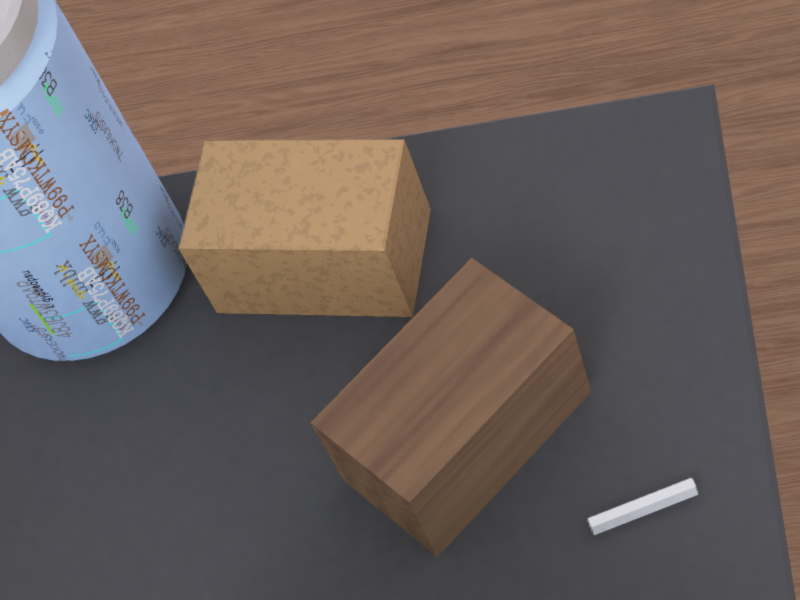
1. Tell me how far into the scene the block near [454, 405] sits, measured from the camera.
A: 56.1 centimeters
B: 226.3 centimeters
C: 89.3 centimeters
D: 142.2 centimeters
A: 56.1 centimeters
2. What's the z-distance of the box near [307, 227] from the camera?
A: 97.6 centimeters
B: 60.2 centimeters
B: 60.2 centimeters
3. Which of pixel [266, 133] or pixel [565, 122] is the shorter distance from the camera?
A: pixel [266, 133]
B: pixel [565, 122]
B: pixel [565, 122]
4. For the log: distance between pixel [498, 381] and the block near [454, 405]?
1.5 centimeters.
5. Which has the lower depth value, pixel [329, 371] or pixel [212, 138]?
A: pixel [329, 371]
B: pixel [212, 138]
A: pixel [329, 371]
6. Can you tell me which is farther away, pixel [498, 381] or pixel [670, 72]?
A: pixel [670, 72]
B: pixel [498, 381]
A: pixel [670, 72]
